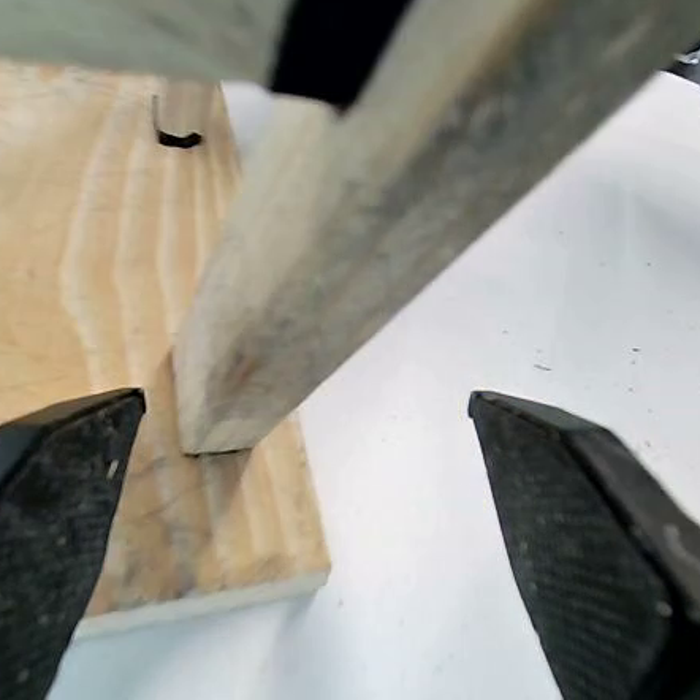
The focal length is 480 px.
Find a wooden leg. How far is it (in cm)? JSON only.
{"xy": [518, 49], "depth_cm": 4.3}
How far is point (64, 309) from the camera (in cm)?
14.4
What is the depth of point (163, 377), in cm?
13.6
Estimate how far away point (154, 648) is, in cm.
11.7
